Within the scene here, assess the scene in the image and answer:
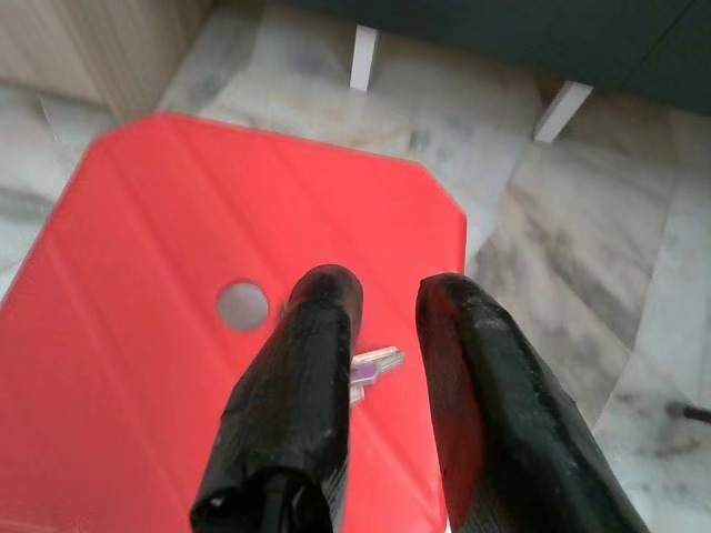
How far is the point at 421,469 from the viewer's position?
0.733 ft

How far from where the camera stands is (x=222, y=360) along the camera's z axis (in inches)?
9.30

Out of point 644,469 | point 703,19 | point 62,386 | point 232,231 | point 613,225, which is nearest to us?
point 62,386

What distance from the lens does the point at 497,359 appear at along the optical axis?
0.063 metres

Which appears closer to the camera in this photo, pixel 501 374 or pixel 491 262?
pixel 501 374

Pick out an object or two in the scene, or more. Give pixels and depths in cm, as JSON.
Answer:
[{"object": "keys", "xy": [373, 364], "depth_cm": 24.1}]

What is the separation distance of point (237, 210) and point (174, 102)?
71.4 centimetres

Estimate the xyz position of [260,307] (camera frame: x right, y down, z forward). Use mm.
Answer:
(-52, 27, 253)

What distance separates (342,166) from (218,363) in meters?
0.152

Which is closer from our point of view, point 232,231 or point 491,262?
point 232,231

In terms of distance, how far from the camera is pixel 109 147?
0.967 ft

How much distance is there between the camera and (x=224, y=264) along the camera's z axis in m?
0.262

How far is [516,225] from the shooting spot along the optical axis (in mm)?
840

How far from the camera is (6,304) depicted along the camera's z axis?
0.241 m

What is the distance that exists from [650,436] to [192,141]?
0.792 metres

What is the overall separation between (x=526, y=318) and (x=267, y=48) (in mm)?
771

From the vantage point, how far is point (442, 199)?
300mm

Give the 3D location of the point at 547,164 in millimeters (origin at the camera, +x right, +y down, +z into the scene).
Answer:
(401, -194, 912)
